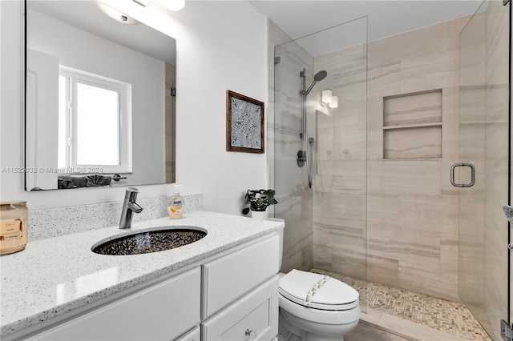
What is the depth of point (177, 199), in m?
1.303
